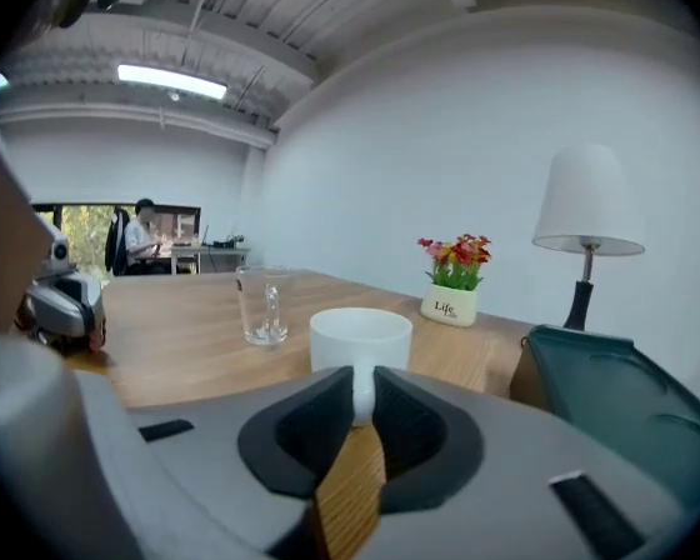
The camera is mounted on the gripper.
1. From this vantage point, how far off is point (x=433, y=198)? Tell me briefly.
About 94.9cm.
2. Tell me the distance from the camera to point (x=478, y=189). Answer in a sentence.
The camera is 78.0cm from point (x=478, y=189).
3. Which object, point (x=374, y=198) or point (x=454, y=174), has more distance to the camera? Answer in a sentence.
Point (x=374, y=198) is more distant.
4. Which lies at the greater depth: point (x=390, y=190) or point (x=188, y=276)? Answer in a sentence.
It would be point (x=390, y=190).
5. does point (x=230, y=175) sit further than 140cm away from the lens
Yes
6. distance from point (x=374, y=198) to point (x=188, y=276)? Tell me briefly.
roughly 113.1cm
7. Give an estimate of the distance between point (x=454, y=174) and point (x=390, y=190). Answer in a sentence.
I get 41.2cm.
